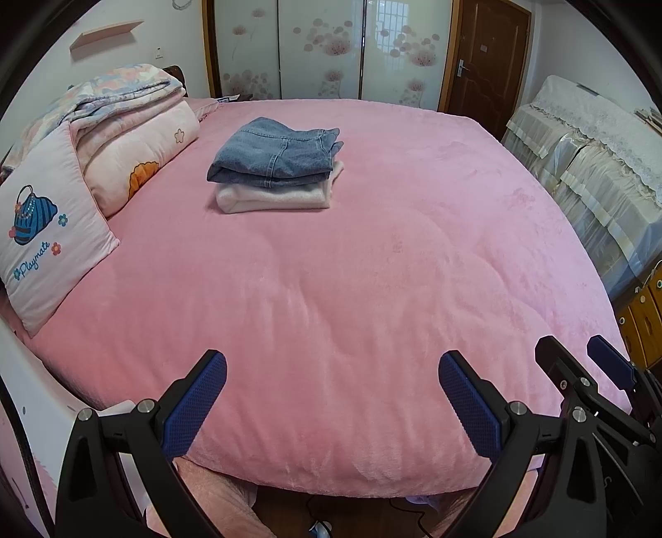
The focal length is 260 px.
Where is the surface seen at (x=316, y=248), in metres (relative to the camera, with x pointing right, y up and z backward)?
(-0.023, 0.057, -0.449)

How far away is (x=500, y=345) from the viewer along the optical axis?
31.9cm

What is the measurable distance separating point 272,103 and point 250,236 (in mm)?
1350

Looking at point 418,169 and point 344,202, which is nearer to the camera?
point 344,202

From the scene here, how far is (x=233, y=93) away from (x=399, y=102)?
1.62m

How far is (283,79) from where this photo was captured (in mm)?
1777

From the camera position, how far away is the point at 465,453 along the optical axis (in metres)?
0.23

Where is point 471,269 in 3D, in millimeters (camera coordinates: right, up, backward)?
(262, 20, -422)

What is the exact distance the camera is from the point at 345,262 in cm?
42.7

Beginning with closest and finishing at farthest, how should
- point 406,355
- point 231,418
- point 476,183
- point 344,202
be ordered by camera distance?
point 231,418 → point 406,355 → point 344,202 → point 476,183

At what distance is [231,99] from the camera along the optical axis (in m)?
1.69

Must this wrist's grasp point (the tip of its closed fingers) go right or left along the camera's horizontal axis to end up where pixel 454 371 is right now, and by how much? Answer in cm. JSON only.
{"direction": "right", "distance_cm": 5.3}

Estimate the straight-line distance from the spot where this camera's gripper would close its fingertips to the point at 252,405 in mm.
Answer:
210

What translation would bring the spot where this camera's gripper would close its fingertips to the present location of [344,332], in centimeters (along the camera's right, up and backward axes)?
(2.1, -3.5, -21.1)

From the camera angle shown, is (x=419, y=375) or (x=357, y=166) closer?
(x=419, y=375)

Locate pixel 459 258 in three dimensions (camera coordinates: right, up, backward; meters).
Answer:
(0.246, 0.043, -0.440)

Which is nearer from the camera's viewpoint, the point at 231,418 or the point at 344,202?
the point at 231,418

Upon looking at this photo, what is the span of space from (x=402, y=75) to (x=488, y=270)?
214.2cm

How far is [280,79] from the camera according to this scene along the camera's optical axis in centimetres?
178.1

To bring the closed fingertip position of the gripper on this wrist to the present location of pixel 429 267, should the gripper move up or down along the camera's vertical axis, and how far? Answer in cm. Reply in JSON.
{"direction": "up", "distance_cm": 5.8}

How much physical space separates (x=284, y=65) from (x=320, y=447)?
8.453 ft

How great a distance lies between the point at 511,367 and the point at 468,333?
0.09 meters

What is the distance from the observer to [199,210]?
0.54m

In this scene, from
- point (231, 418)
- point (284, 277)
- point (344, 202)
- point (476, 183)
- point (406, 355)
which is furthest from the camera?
point (476, 183)

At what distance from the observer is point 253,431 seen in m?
0.26

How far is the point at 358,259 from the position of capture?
43.2 centimetres

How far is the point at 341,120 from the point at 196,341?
3.651ft
